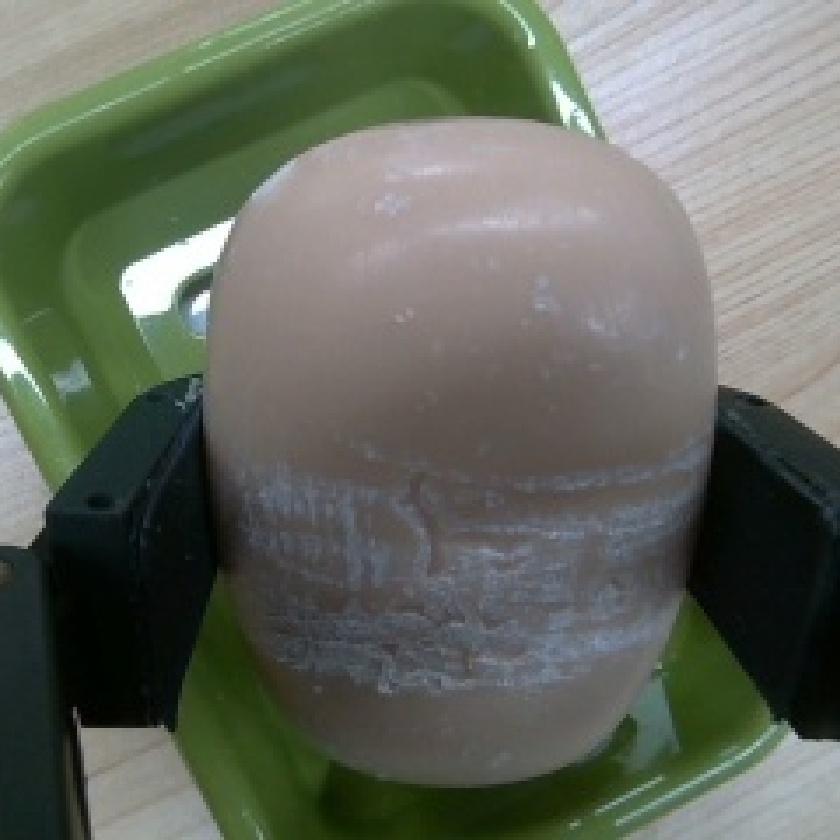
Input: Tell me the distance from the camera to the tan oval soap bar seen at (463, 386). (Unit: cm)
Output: 6.4 cm
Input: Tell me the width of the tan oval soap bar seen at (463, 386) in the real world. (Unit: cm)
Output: 4.9 cm
